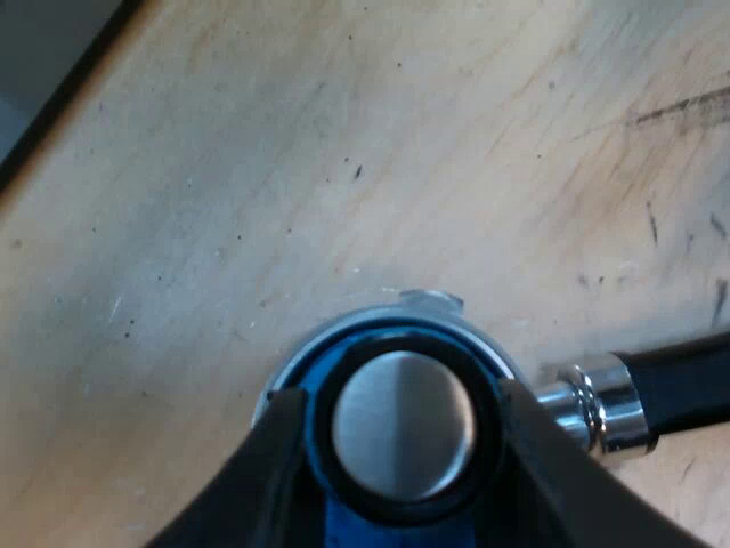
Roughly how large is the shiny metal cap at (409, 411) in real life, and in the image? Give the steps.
Real size ~ 1.8 cm
Opposite edges: (378, 495), (430, 357)
Size in pixels = sqrt((430 - 378)**2 + (495 - 357)**2) = 147 px
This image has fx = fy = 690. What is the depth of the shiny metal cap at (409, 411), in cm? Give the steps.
Distance from the camera = focal length * real size / size in pixels = 690 * 1.8 / 147 = 8.4 cm
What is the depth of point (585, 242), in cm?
17.8
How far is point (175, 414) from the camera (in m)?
0.159
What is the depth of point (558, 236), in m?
0.177
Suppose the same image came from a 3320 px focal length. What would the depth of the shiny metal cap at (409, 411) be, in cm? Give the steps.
Distance from the camera = focal length * real size / size in pixels = 3320 * 1.8 / 147 = 40.7 cm
